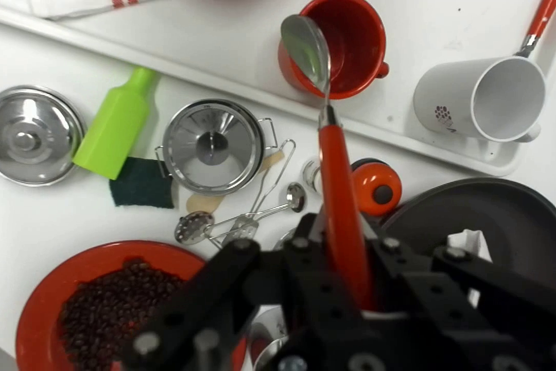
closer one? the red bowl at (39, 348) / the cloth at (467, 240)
The red bowl.
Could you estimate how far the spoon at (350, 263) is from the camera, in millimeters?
Approximately 123 mm.
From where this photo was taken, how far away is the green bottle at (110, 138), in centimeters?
About 36.0 cm.
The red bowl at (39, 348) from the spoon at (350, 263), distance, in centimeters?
About 43.2 cm.
